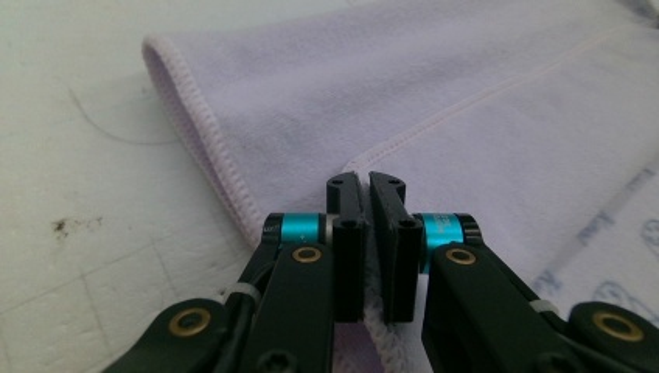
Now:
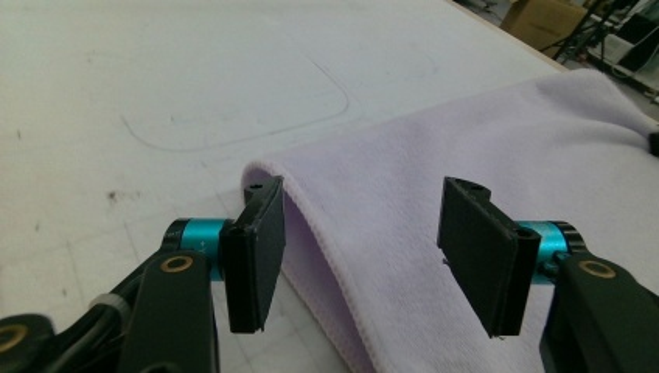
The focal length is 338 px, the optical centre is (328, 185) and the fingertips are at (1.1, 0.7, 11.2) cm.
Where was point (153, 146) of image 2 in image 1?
[117, 140]
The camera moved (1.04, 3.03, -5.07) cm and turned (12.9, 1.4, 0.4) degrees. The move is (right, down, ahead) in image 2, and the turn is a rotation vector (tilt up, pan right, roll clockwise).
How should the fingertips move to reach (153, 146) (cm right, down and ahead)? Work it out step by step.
In image 1: (117, 140)
Lens distortion: small
Corrected for the turn = (117, 140) rotated by (-12.9, -1.4, -0.4) degrees = (106, 218)
Shift in y = 218 - 146 = 72 px
Pixels from centre = 218 - 185 = 33 px
Depth = (focal length · move down - pixels from centre · move ahead) / shift = (338 · 3.03 - 33 · (-5.07)) / 72 = (1024.14 - (-167.31)) / 72 = 1191.45 / 72 = 16.5 cm
Right of the camera = (x - centre x) · depth / focal length = (153 - 328) · 16.5 / 338 = -8.5 cm
Down from the camera = (y - centre y) · depth / focal length = (146 - 185) · 16.5 / 338 = -1.9 cm
From the fingertips = (right, down, depth) - fingertips = (-8.5, -1.9, 16.5) - (1.1, 0.7, 11.2) = (-9.6, -2.6, 5.3) cm
Would the fingertips close on that exact spot? no
